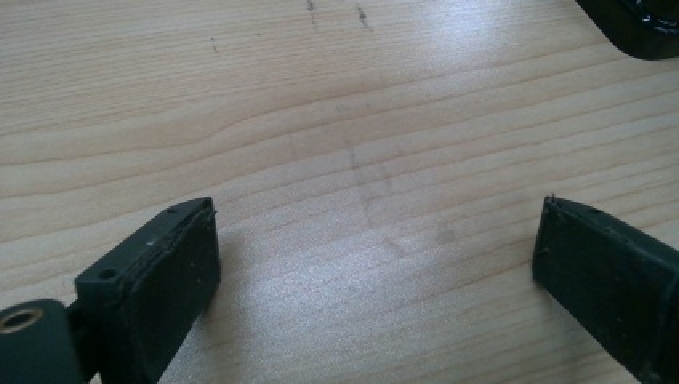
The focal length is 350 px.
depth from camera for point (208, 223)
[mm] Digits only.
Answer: 81
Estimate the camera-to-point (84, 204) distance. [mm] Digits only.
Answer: 110
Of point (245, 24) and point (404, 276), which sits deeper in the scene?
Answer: point (245, 24)
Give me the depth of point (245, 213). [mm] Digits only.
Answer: 109
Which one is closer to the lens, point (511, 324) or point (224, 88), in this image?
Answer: point (511, 324)
